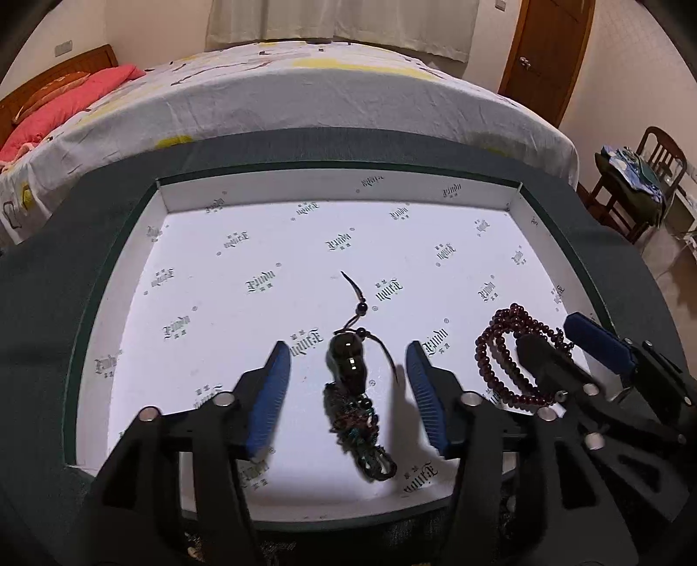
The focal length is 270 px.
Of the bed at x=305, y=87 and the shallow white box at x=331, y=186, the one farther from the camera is the bed.
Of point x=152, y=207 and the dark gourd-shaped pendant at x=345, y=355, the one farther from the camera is point x=152, y=207.
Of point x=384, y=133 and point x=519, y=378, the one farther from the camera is point x=384, y=133.
